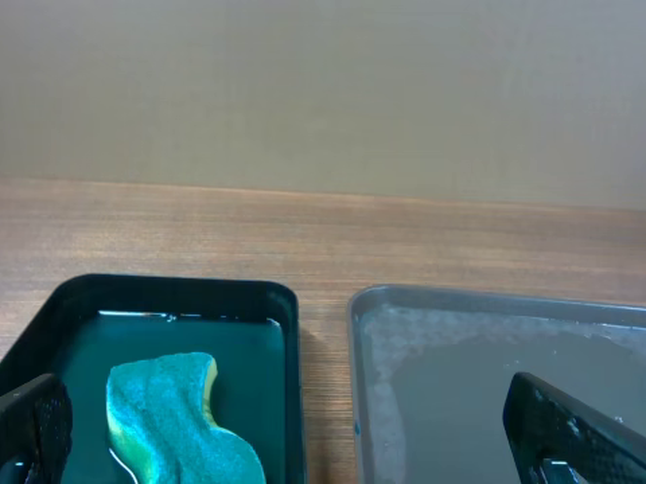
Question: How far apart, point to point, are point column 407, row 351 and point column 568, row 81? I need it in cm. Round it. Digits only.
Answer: 43

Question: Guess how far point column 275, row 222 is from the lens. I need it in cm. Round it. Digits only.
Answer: 53

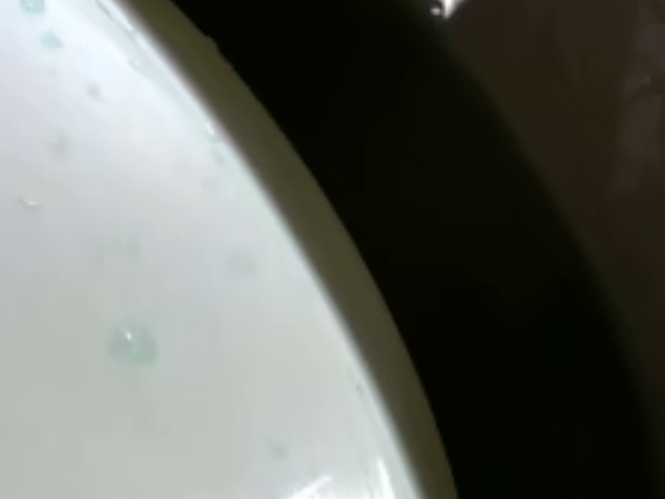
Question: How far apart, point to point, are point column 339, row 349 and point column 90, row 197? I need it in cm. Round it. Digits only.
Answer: 3

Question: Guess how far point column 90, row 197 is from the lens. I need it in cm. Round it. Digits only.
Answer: 10

